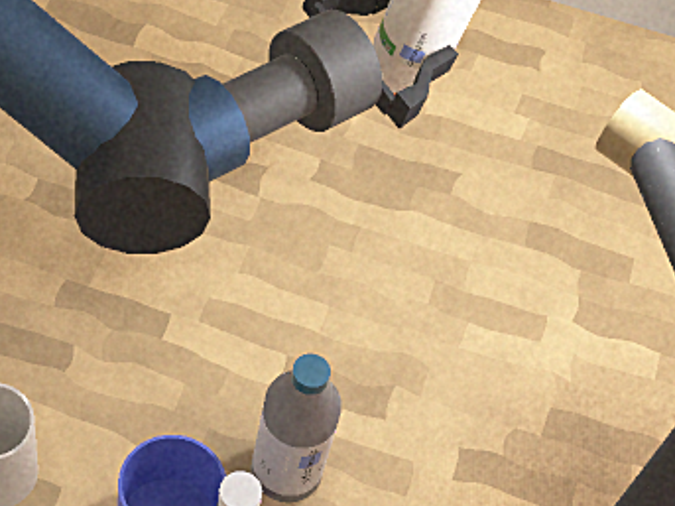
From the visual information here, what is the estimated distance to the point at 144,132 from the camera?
0.992 meters

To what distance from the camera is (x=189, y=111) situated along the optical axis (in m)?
1.024

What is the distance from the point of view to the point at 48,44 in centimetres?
97.6

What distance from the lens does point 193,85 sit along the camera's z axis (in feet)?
3.425

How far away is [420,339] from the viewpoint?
137.7cm

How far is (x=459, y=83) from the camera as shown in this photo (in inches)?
61.58

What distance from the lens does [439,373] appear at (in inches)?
53.54

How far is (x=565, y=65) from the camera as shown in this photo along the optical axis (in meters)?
1.599
